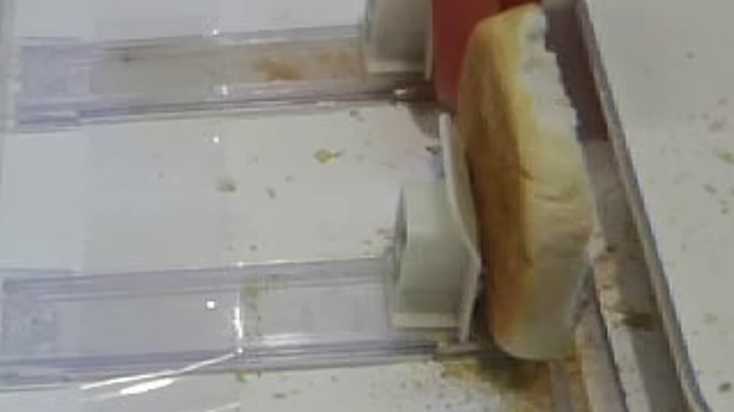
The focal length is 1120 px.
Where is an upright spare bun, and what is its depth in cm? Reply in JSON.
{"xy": [528, 173], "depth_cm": 25.3}
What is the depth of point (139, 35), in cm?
39.9
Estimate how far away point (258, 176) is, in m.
0.361
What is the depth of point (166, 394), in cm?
31.8
